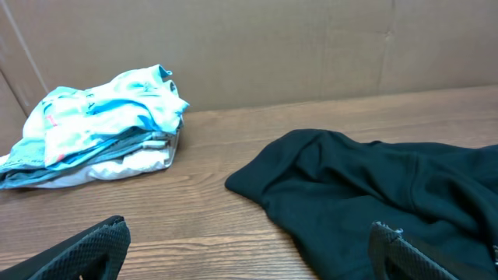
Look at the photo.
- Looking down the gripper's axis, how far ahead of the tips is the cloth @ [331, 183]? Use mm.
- About 210 millimetres along the axis.
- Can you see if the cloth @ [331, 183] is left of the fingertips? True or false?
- false
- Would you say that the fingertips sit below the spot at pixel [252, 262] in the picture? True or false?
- False.
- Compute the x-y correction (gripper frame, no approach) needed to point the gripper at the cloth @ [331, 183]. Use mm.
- Shift 109 millimetres right and 130 millimetres down.
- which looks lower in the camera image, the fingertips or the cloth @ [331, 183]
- The fingertips are lower in the camera image.
